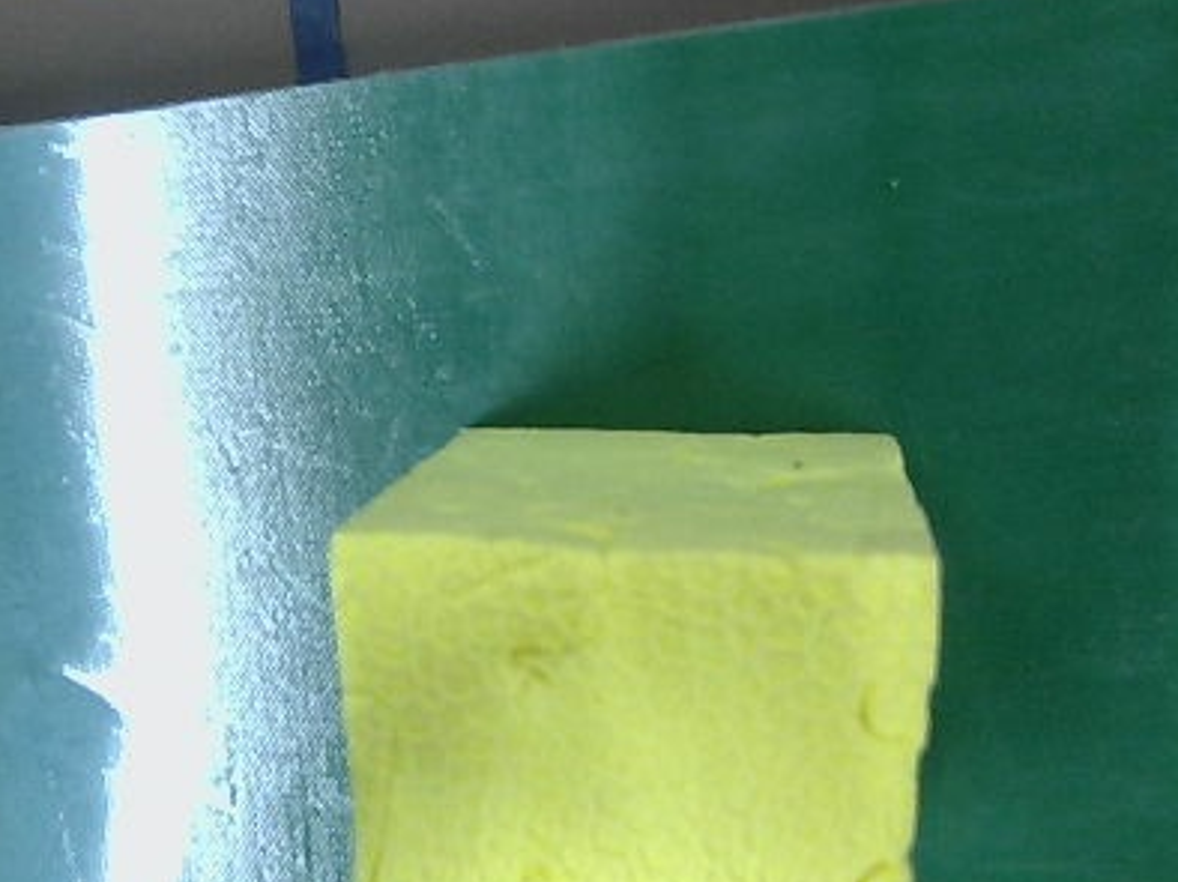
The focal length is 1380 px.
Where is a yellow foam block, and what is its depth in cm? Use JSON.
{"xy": [638, 653], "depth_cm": 13.8}
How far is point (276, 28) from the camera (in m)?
0.27
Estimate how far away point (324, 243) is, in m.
0.20
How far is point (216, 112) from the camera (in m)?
0.20
